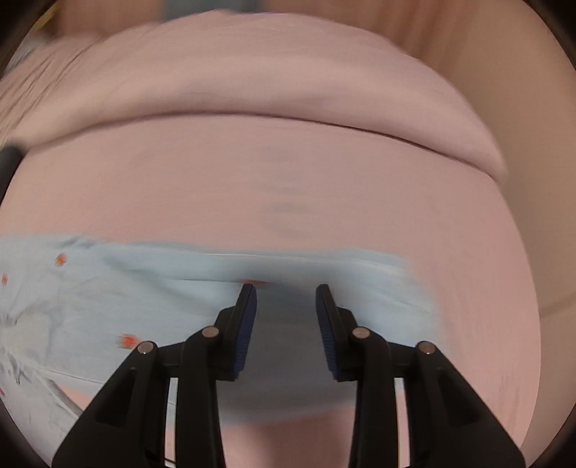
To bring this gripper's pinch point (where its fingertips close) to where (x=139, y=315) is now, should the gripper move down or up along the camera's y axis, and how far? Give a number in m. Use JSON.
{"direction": "down", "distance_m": 0.039}

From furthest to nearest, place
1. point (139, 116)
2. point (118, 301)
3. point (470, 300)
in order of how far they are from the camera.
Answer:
1. point (139, 116)
2. point (470, 300)
3. point (118, 301)

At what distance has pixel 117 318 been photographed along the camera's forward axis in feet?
0.513

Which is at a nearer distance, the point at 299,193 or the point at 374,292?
the point at 374,292

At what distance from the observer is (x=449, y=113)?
0.314 meters

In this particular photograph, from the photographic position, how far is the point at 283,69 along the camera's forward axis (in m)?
0.287

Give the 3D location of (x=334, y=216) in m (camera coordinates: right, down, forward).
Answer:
(0.054, -0.019, 0.252)

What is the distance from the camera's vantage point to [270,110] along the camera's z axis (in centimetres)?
29.7

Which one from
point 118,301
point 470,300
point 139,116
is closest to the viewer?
point 118,301

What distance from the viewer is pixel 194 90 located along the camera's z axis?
27.0 centimetres

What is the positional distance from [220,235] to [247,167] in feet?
0.334

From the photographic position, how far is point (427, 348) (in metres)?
0.063

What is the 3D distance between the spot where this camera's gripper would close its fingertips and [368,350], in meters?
0.069

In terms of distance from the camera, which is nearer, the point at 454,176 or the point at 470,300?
the point at 470,300

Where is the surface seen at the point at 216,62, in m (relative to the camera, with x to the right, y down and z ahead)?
(-0.128, -0.310, 0.299)

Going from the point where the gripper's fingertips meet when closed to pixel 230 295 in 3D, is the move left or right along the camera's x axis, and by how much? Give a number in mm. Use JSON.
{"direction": "left", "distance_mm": 47}

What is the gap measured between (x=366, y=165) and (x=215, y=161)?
8.45 inches

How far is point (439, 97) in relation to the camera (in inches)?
13.91

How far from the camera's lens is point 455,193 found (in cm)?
31.0

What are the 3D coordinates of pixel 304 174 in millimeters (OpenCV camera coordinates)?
(22, -75, 277)

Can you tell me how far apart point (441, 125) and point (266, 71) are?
320 mm

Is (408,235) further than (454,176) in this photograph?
No

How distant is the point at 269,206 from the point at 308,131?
0.160m

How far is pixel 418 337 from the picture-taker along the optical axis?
17.7 centimetres

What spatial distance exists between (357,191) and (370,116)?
0.138m

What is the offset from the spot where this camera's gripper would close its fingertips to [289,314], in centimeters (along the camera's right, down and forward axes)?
(0.1, 2.7, 3.8)

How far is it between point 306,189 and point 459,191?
29.8 centimetres
